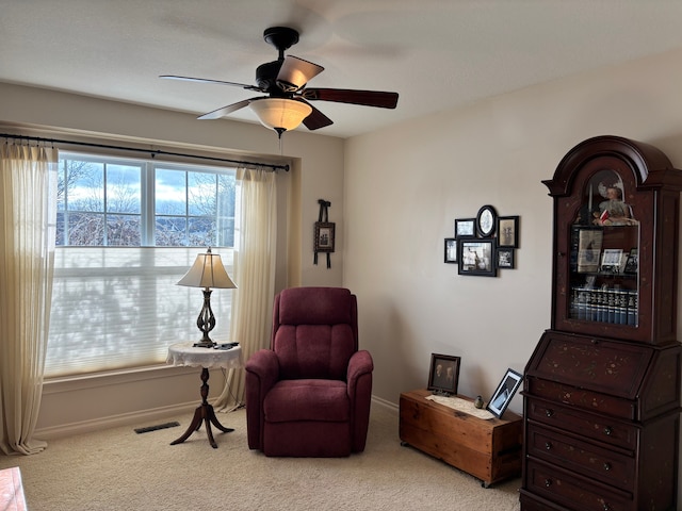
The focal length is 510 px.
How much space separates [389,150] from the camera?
15.0 feet

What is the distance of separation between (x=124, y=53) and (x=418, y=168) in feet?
7.75

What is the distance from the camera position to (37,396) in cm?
370

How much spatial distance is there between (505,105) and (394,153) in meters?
1.17

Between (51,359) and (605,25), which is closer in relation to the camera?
(605,25)

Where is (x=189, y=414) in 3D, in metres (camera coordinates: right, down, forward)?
(-1.31, 1.37, 4.42)

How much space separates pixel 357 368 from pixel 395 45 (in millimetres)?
2112

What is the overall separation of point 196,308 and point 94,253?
0.96m

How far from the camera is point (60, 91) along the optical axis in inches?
144

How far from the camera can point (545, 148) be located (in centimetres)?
332

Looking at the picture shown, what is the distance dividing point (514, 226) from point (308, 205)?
206 centimetres

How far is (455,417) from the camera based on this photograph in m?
3.33

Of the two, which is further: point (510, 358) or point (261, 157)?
point (261, 157)

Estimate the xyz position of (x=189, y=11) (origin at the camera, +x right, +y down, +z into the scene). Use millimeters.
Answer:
(-692, -1114, 2332)

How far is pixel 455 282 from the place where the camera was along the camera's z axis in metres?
3.95

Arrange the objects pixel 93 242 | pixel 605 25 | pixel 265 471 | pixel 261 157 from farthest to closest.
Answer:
pixel 261 157 → pixel 93 242 → pixel 265 471 → pixel 605 25

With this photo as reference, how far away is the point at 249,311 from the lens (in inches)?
184

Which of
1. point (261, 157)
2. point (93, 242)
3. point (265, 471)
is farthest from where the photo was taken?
point (261, 157)

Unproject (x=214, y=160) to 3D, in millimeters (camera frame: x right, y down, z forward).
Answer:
(-1133, -856, 4594)

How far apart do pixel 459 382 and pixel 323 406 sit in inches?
43.7

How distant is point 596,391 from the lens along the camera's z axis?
2.56 metres

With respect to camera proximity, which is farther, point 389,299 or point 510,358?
point 389,299

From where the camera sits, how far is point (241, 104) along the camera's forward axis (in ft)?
8.59
